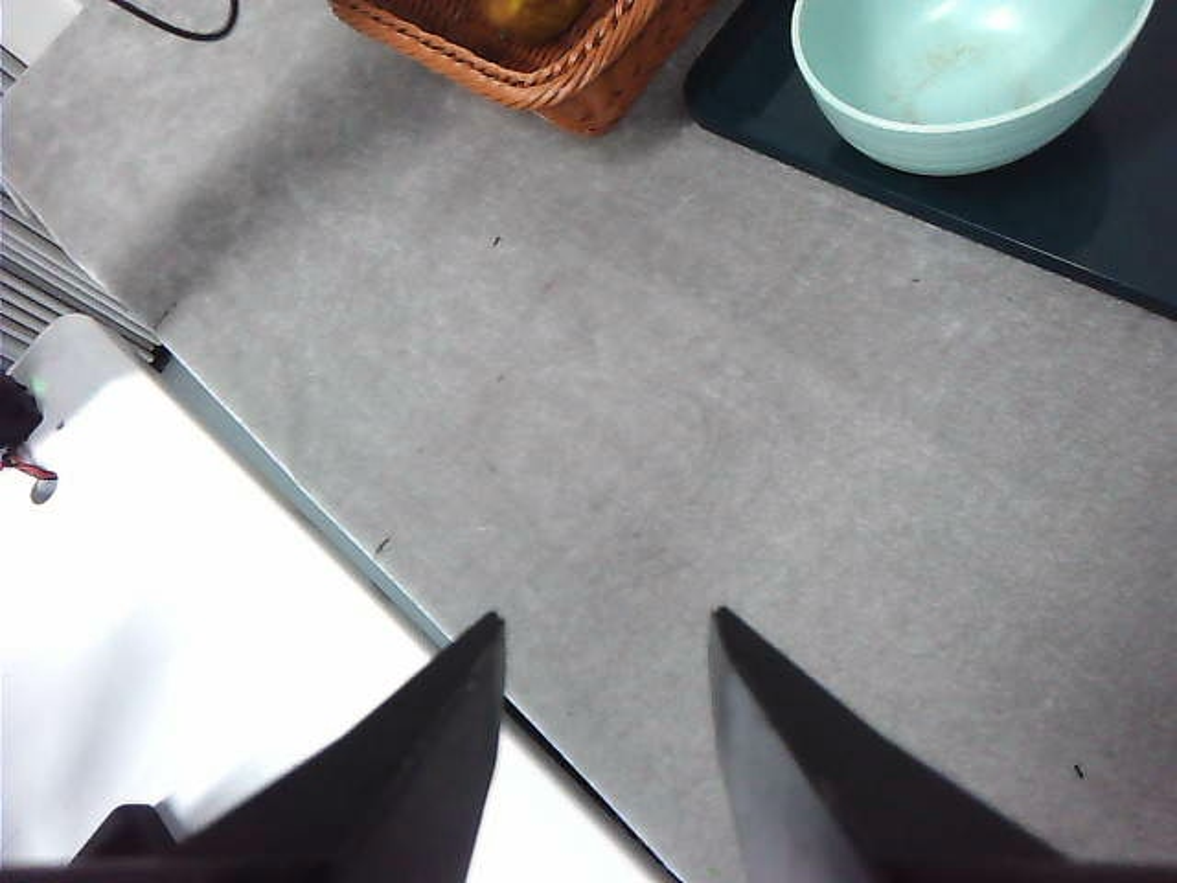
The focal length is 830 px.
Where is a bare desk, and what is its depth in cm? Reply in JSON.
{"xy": [736, 424], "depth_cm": 33.0}
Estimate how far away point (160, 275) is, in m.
0.491
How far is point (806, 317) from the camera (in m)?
0.337
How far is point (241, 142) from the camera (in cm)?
51.1
